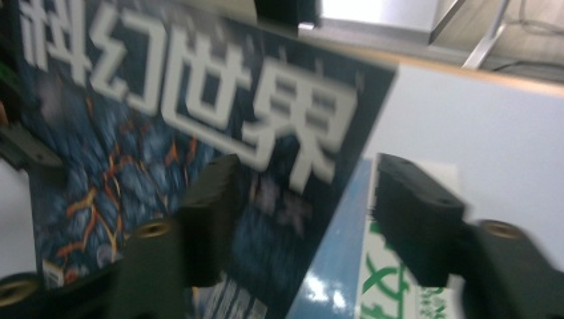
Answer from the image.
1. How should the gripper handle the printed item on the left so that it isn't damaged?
Hold it gently but firmly by an edge and keep it flat so the pages don't bend or tear.
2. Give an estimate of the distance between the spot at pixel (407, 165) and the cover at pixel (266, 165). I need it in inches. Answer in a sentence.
Between the spot at pixel (407, 165) and the cover at pixel (266, 165), the distance is 2.2 inches.
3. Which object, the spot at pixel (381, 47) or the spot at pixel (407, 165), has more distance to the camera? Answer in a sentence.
Comparing how far the spot at pixel (381, 47) and the spot at pixel (407, 165) are from the camera, the farther is the spot at pixel (381, 47).
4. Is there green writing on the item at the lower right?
Yes, there is green writing on it.
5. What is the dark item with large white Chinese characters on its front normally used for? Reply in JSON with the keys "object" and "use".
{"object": "magazine", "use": "reading"}
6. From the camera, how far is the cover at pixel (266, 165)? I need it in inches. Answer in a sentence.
From the lens, the cover at pixel (266, 165) is about 4.8 inches away.
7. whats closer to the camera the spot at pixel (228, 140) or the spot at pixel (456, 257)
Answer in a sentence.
Of the spot at pixel (228, 140) and the spot at pixel (456, 257), the lower depth value goes to the spot at pixel (456, 257).
